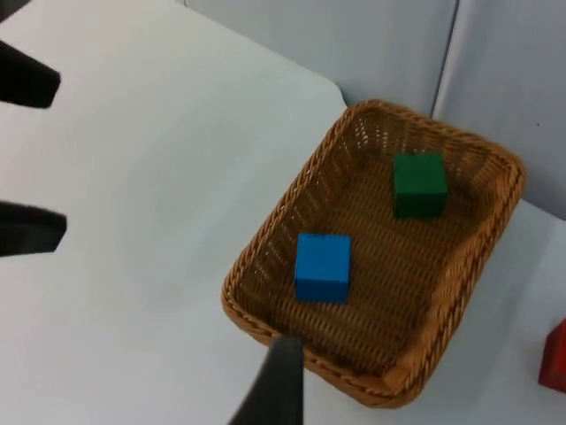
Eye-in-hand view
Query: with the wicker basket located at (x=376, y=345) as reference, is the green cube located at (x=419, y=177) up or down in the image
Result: up
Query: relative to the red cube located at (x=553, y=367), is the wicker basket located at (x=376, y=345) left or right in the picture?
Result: left
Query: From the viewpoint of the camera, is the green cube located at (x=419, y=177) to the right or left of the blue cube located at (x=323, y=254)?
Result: right
